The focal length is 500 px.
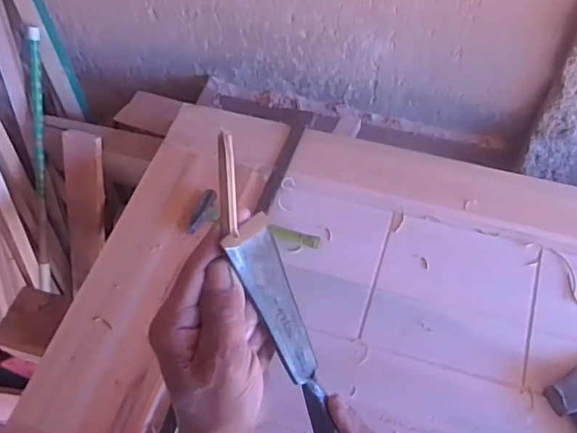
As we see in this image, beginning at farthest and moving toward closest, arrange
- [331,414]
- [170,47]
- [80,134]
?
1. [170,47]
2. [80,134]
3. [331,414]

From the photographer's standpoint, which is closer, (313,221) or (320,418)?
(320,418)

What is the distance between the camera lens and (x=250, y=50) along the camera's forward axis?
1129mm

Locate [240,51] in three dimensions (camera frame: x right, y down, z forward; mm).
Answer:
(-99, -355, 1139)

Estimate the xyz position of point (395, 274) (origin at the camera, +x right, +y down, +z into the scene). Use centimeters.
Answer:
(18.6, 10.1, 84.5)

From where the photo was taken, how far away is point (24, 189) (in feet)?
3.934

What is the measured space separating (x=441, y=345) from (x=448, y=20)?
571mm

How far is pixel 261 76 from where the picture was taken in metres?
1.177

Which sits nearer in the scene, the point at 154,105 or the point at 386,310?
the point at 386,310

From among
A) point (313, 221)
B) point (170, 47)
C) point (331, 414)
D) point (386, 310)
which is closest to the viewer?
point (331, 414)

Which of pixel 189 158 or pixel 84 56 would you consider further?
pixel 84 56

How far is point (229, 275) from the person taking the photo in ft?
0.998

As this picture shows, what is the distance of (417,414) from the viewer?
725 millimetres

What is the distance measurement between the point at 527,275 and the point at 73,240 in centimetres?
97.1

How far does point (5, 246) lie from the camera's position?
1.254 m

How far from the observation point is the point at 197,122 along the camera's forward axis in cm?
105.6

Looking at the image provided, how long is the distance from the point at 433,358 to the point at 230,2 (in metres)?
0.783

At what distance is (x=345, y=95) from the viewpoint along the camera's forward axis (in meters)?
1.132

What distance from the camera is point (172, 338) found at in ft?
0.982

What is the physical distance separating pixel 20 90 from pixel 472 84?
91.7cm

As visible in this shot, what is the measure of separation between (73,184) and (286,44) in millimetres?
542

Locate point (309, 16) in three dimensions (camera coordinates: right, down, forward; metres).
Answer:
(0.046, -0.385, 1.011)

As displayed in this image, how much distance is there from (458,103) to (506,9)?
0.726 ft
